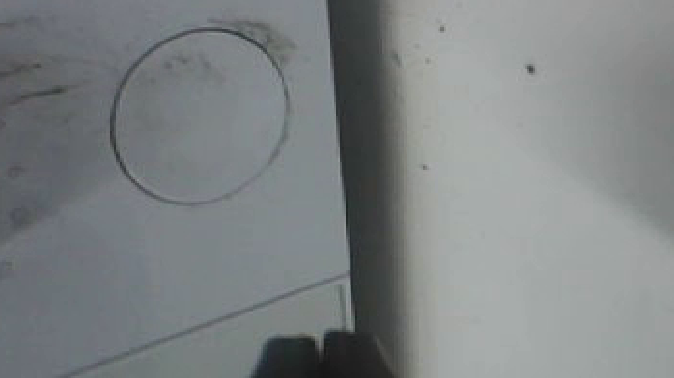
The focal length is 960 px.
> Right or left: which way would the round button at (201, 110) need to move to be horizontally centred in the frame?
Right
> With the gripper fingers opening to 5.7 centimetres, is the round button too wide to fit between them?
No
